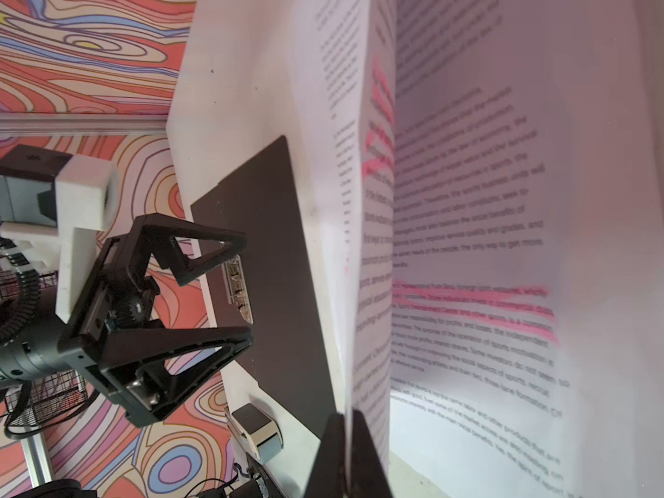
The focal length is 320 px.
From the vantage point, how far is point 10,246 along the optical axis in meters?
0.185

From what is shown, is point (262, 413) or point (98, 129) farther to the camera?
point (98, 129)

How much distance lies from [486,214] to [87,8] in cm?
61.3

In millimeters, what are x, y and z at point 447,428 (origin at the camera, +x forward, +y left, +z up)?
(193, -71, -103)

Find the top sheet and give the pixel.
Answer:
[366,210]

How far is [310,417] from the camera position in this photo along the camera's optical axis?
37.4 cm

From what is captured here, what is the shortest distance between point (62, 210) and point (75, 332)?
70 mm

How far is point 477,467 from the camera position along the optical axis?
0.180 metres

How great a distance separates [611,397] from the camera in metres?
0.119

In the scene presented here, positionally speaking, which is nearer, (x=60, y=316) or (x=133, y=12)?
(x=60, y=316)

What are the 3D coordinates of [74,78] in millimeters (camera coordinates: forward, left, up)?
(618, 487, 304)

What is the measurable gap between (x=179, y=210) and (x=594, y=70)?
899mm

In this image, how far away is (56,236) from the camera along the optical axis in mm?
178

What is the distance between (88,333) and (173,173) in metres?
0.753

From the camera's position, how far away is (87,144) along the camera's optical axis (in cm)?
76.6

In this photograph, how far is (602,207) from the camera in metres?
0.110

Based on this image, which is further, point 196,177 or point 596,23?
point 196,177

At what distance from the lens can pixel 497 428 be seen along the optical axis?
164 millimetres
